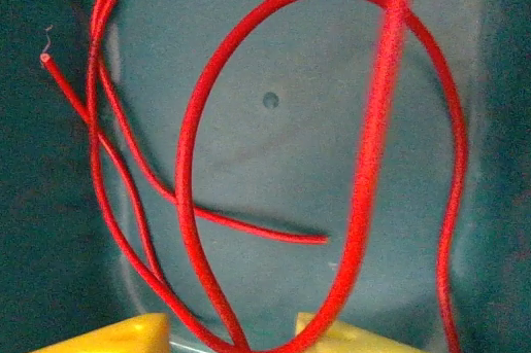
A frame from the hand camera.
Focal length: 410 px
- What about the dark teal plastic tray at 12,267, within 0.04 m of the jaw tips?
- Nope.
